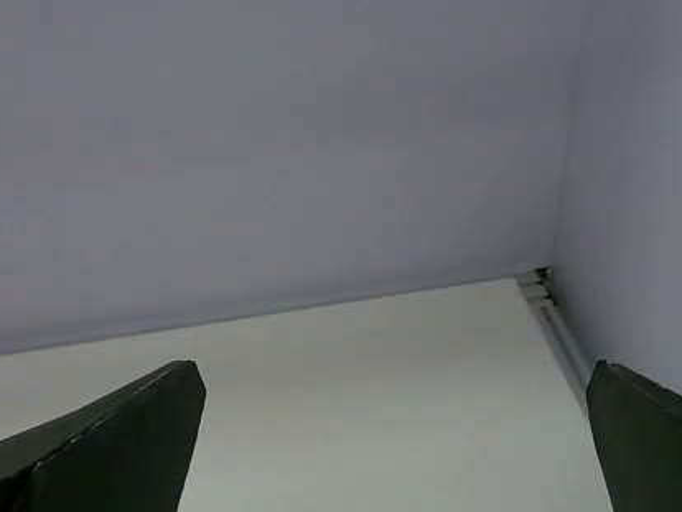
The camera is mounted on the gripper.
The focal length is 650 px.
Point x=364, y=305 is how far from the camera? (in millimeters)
817 millimeters.
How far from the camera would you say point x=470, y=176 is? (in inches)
30.1 inches.
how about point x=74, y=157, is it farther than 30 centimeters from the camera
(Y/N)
Y.
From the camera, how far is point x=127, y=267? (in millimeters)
781 millimeters.
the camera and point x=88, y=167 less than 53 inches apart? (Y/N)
Y.
